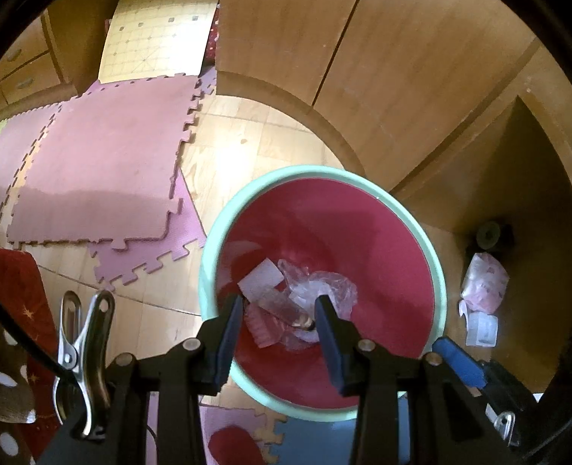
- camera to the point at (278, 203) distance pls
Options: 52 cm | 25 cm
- 25 cm
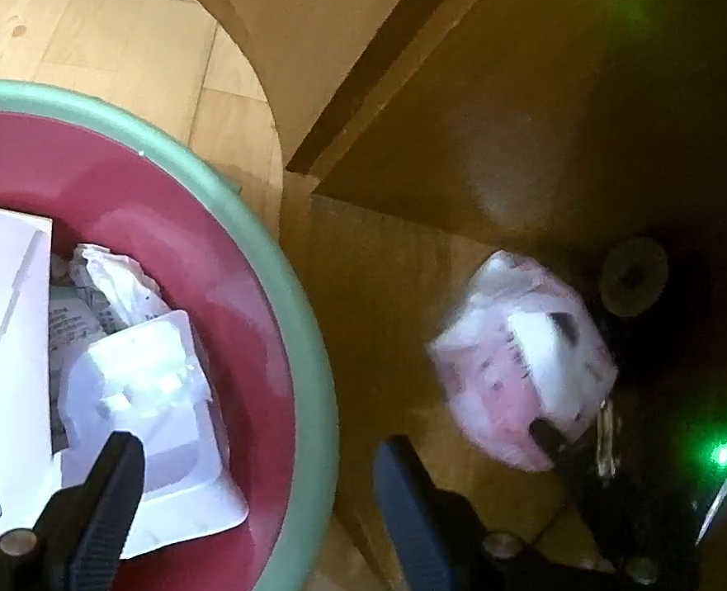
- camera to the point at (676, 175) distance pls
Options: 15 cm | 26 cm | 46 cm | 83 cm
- 26 cm
